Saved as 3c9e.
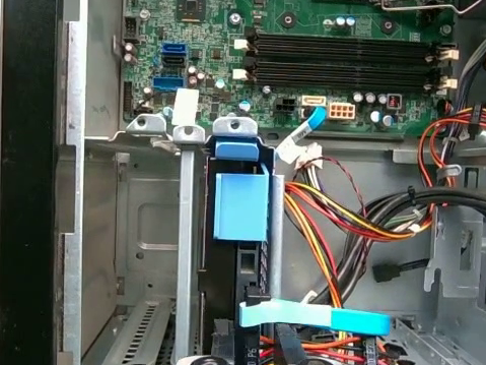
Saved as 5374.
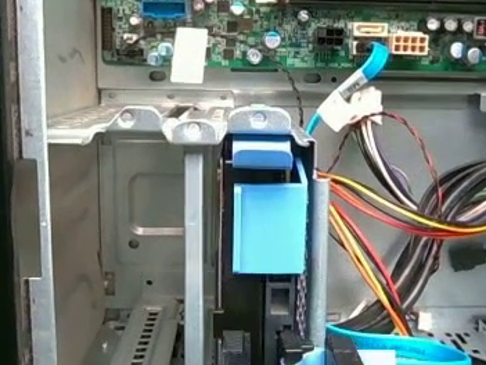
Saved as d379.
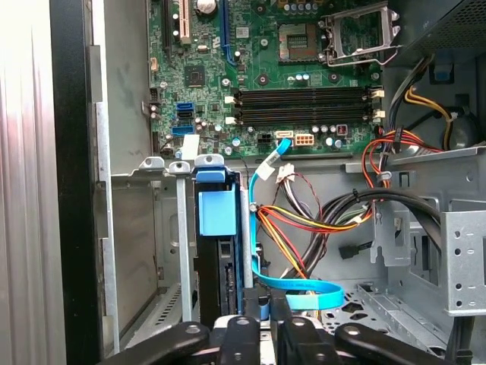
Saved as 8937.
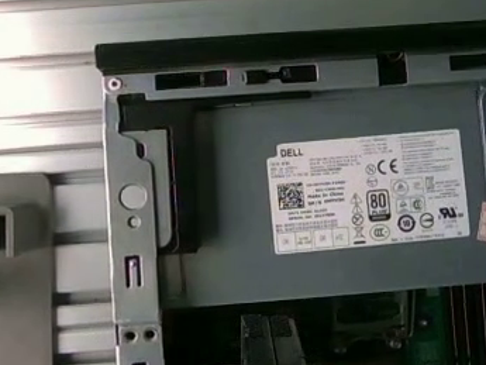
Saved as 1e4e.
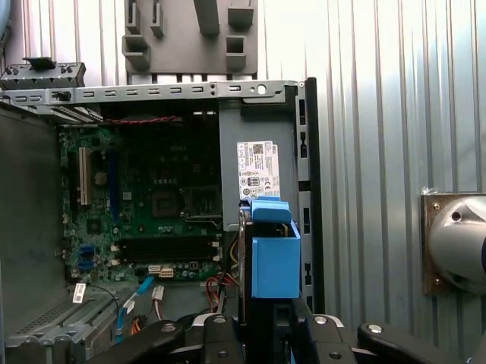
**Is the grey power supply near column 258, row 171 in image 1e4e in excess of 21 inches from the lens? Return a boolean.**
false

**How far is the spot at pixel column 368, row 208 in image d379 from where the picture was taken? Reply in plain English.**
That's 11.2 inches.

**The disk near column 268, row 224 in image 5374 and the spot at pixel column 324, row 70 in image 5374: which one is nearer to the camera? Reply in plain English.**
The closer one is the disk near column 268, row 224 in image 5374.

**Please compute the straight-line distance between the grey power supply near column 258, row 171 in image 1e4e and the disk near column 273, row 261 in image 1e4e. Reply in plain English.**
8.0 inches or so.

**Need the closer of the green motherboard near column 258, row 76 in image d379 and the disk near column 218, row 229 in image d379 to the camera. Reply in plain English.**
It's the disk.

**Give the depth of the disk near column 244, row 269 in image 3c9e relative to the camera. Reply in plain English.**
6.4 inches from the camera.

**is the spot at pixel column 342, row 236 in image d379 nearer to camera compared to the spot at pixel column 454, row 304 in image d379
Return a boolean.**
false

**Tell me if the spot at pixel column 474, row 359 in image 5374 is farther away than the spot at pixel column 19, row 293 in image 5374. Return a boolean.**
true

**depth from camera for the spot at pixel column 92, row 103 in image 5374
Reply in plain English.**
10.9 inches, roughly.

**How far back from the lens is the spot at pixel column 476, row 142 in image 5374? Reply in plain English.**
Roughly 12.1 inches from the viewpoint.

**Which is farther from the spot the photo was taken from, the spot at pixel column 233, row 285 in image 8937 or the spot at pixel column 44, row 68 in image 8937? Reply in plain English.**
I think the spot at pixel column 44, row 68 in image 8937.

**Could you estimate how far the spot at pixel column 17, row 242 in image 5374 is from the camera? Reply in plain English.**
It's roughly 5.6 inches from the lens.

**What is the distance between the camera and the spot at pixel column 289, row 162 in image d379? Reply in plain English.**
Approximately 12.4 inches.

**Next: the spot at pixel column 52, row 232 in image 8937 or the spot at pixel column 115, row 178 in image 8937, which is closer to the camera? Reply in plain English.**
That's the spot at pixel column 115, row 178 in image 8937.

